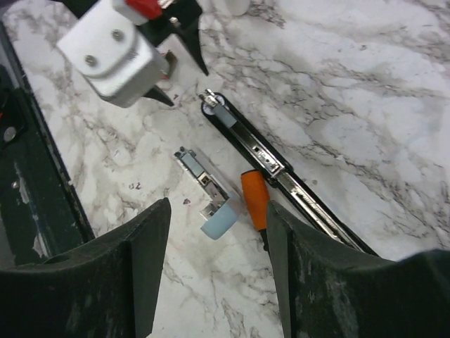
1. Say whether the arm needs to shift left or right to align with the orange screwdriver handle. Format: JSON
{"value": "right"}
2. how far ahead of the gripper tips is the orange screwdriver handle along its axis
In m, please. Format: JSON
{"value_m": 0.085}
